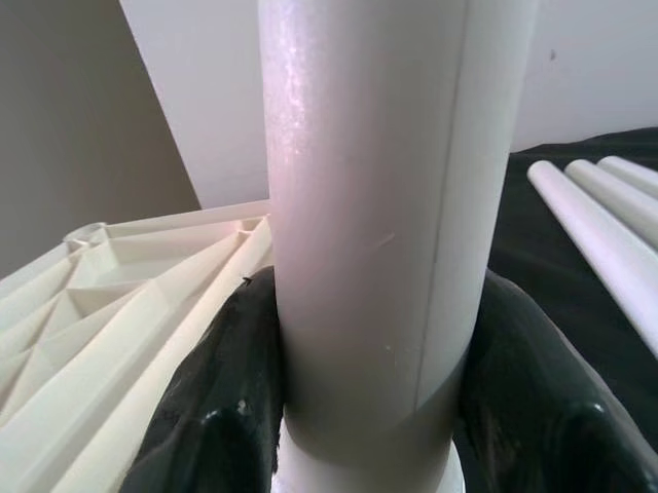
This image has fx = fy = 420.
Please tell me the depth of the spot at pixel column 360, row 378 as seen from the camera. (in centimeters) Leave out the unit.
6.4
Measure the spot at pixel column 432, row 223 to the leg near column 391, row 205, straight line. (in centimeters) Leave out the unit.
0.6
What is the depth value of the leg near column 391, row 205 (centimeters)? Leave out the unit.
5.6
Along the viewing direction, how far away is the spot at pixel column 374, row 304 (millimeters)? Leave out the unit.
60
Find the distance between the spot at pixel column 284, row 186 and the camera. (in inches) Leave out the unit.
2.5
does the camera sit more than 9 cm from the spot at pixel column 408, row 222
No.
